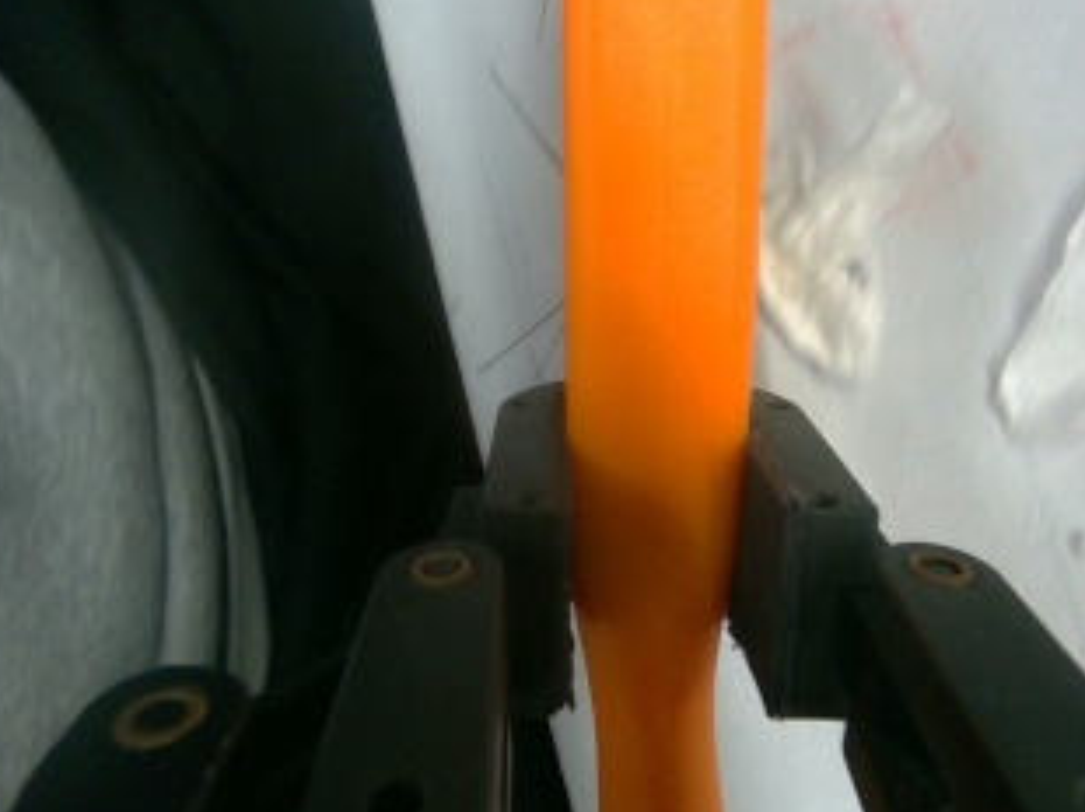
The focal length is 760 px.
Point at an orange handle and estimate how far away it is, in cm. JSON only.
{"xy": [663, 40], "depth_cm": 7.8}
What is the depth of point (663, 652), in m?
0.093
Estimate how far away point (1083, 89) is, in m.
0.152
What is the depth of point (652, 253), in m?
0.083
